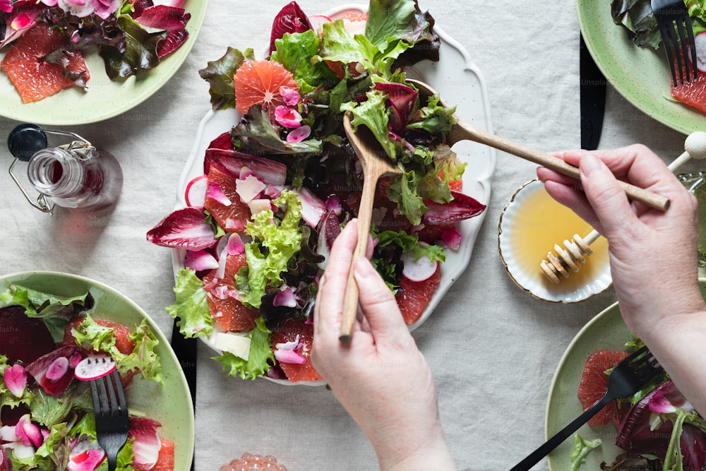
What's the distance between the glass bottle at [75, 176] and the small white bowl at [540, 239]?
approx 48.3cm
How far apart, point to point, are the grapefruit slice at [228, 297] and the surface at [70, 315]?
Straight line: 16.7cm.
Compute the depth of the black knife at [590, 99] in camera coordinates.
Looks like 96.9cm.
200cm — is the wooden salad spoon at [534, 155] closer than that to the camera? (yes/no)
yes
What's the range from the camera to the green lettuce leaf at [272, 245]?
The green lettuce leaf at [272, 245] sits about 87.7cm away.
